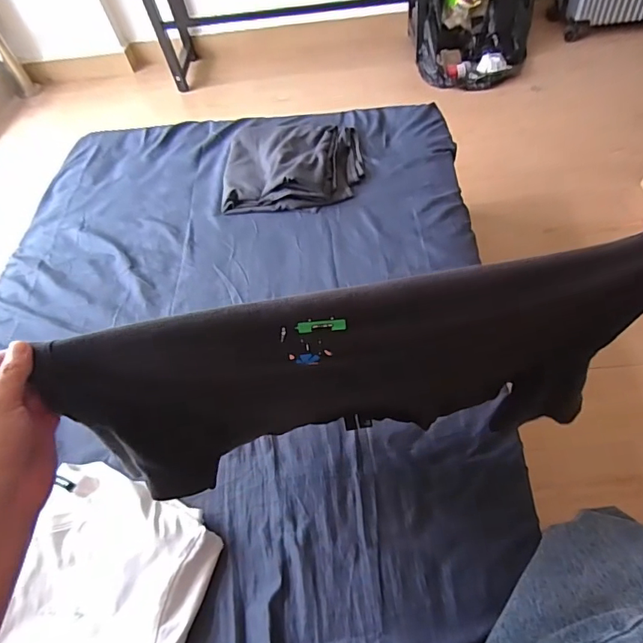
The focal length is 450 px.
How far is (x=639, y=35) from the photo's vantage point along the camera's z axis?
5.621 ft

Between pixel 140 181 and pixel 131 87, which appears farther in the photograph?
pixel 131 87

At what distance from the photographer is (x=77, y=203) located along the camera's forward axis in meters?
1.110

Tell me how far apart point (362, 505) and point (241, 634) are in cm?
21.8

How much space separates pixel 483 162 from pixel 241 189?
0.872 m

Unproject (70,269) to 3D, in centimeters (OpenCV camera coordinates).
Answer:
(-50.2, -10.0, 97.4)

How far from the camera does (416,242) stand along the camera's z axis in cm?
88.8

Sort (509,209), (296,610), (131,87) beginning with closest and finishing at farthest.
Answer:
(296,610)
(509,209)
(131,87)

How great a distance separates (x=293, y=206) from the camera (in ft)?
3.282

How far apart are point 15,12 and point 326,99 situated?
1335 mm

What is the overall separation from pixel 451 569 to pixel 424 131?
0.953 meters

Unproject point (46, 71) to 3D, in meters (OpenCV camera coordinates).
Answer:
(-1.209, -1.097, 2.233)

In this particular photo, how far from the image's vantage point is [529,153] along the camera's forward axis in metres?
1.460

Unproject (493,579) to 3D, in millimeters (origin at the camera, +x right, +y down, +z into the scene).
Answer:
(220, 328, 527)

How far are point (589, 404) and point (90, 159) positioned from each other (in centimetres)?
134.6

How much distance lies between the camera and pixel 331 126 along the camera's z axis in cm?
111.7

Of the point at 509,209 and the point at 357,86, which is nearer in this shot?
the point at 509,209

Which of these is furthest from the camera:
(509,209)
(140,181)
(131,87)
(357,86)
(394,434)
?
(131,87)

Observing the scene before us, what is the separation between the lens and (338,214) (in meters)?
0.975

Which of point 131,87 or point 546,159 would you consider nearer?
point 546,159

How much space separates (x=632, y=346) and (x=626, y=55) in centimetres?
135.9

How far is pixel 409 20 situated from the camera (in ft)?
6.390

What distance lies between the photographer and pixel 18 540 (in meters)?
0.308
